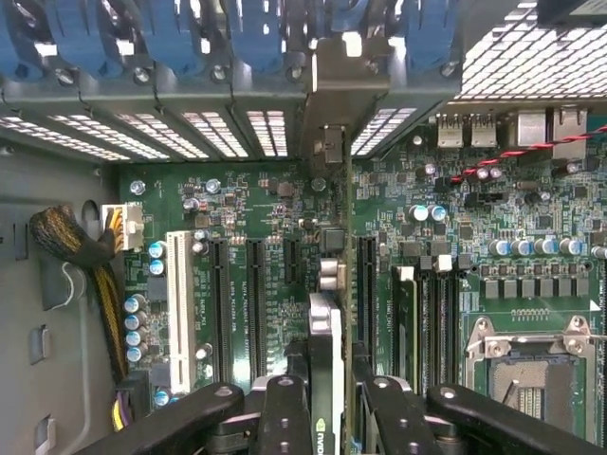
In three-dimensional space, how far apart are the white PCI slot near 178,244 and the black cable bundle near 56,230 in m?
0.063
